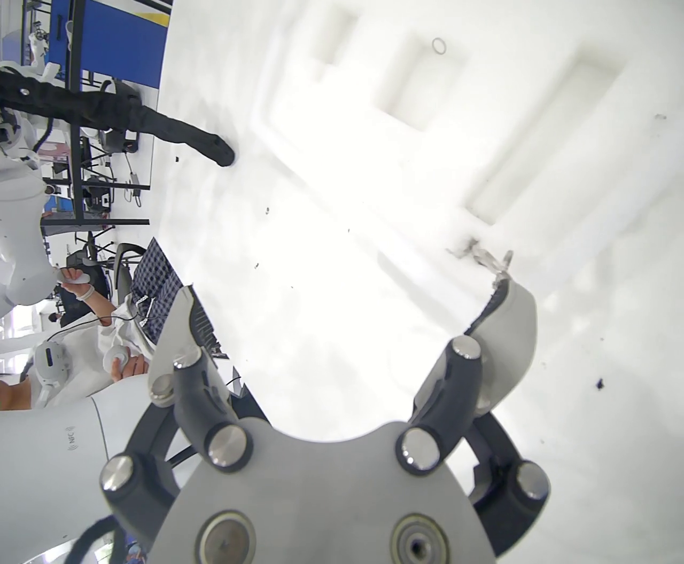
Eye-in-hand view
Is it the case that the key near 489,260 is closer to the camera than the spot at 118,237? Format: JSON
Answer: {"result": true}
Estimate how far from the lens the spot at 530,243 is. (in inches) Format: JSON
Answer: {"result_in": 5.5}
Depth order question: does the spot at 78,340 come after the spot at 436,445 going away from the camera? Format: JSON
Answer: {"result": true}
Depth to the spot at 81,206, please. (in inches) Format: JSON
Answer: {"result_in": 35.4}
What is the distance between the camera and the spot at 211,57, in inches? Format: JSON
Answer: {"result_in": 15.0}
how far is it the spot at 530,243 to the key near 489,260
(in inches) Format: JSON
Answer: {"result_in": 0.9}
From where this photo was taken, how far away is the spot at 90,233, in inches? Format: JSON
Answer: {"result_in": 162.0}
